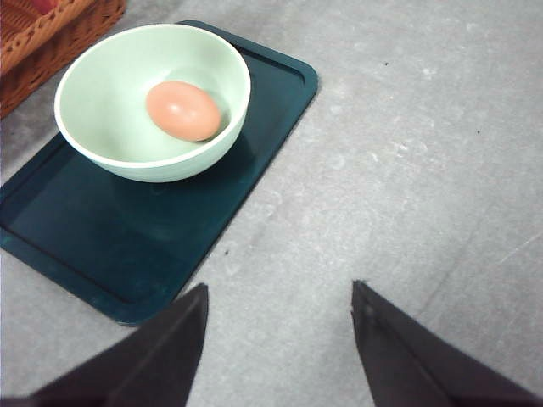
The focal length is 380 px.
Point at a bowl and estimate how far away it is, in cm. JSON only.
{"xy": [103, 119], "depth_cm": 29.6}
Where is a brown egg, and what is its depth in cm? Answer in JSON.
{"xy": [181, 109], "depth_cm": 28.1}
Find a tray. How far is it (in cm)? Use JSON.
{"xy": [121, 242], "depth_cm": 27.6}
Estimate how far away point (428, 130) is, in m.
0.334
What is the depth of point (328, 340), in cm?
25.1
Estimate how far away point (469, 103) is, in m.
0.349
